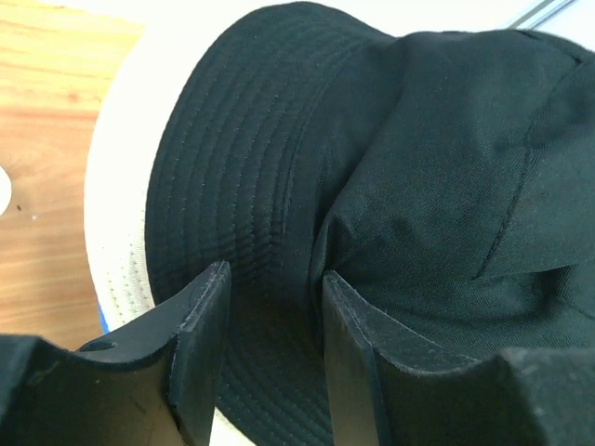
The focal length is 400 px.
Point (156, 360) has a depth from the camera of 6.1 centimeters.
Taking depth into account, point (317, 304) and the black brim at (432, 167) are 6.0 centimeters apart.
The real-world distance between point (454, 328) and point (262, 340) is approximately 7.0 centimeters.
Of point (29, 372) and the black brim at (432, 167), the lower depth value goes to point (29, 372).
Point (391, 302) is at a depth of 14.1 centimeters.
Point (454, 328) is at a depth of 14.2 centimeters.
